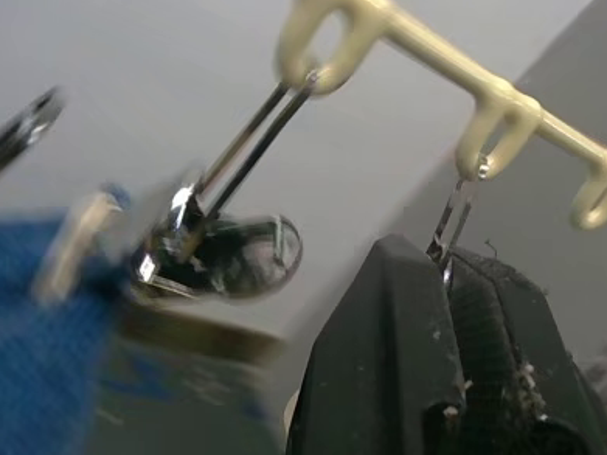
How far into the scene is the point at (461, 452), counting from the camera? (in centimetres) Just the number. 6.6
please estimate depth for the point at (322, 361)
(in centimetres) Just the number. 7.4
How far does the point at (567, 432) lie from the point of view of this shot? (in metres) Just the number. 0.061
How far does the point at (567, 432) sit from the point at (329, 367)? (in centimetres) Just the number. 2.7
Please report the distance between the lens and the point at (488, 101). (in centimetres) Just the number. 10.7
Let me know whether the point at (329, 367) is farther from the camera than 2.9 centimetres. Yes
